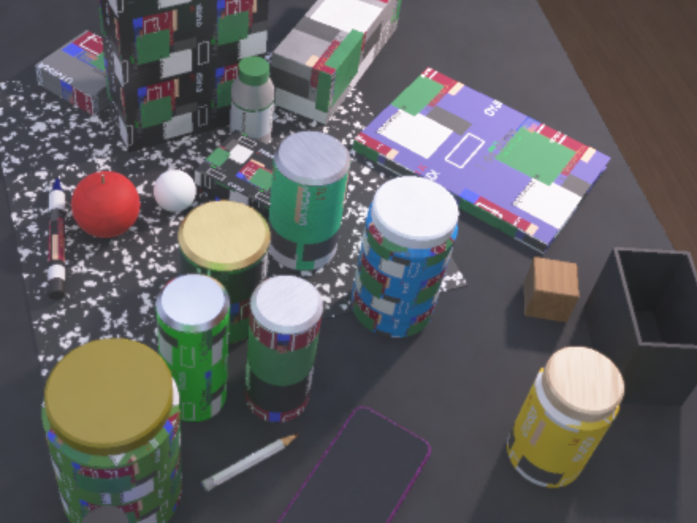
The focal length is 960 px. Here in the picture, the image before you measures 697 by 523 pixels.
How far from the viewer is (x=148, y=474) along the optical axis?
640mm

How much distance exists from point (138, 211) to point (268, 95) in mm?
175

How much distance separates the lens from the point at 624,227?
977mm

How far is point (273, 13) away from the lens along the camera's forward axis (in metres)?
1.138

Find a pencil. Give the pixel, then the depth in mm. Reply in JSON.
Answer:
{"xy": [246, 463], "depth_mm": 755}

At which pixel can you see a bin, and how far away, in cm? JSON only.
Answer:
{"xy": [659, 319], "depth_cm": 89.2}

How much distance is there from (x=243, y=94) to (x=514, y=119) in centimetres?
30.1

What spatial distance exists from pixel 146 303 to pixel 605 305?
404 mm

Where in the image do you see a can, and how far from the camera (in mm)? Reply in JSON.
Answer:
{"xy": [308, 198], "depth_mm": 812}

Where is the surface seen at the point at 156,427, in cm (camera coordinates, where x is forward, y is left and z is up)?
(61.3, 12.3, -10.6)

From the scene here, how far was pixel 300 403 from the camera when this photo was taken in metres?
0.776

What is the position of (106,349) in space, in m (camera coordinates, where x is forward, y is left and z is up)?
(0.642, 0.162, -0.059)

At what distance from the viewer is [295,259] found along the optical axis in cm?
87.4

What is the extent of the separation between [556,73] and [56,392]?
73.1 cm

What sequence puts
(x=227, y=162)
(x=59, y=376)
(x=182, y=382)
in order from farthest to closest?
(x=227, y=162)
(x=182, y=382)
(x=59, y=376)

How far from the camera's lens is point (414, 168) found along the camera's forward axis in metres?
0.973

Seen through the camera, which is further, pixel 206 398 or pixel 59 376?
pixel 206 398

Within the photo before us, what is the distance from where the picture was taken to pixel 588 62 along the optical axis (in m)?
2.604

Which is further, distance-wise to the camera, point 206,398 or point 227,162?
point 227,162

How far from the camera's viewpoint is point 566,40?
2657mm
